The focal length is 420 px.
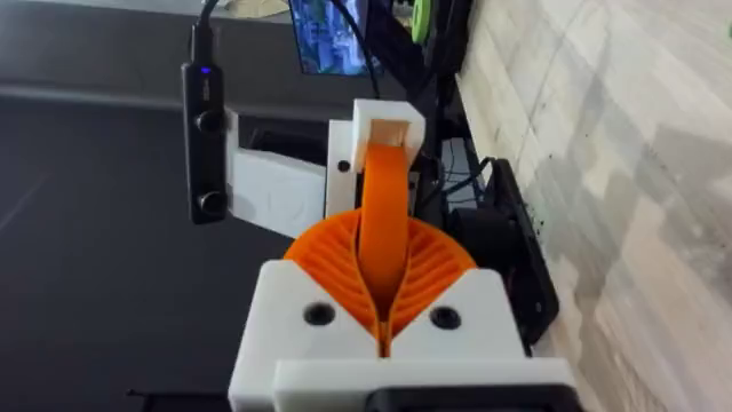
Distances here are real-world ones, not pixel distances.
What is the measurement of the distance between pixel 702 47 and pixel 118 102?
3.628 m

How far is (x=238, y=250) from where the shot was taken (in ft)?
7.968

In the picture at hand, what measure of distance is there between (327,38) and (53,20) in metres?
2.348

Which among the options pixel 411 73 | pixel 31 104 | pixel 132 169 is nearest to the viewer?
pixel 411 73

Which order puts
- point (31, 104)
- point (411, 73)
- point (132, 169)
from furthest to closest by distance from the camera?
1. point (31, 104)
2. point (132, 169)
3. point (411, 73)

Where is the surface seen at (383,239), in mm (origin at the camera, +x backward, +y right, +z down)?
(-173, 5, 17)

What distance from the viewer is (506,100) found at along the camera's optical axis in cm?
50.7

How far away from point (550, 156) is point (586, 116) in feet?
0.197

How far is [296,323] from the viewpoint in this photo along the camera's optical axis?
133 mm

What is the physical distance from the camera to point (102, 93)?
3.114 m

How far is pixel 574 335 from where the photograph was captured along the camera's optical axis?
32.7 cm

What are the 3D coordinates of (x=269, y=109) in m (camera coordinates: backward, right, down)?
(-3.398, -0.825, -0.732)

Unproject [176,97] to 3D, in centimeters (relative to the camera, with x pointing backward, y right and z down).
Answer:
(-318.0, -147.8, -77.3)

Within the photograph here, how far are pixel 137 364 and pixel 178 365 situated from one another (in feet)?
0.622

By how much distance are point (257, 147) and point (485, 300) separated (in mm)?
255

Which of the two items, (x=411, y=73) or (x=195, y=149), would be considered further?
(x=411, y=73)

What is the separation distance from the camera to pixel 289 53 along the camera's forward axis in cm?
311.0

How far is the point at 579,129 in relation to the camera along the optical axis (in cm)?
34.0

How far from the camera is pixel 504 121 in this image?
0.502 metres

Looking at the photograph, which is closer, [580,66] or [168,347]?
[580,66]

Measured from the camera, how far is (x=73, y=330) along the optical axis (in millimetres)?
2050

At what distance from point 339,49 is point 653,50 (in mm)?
1494
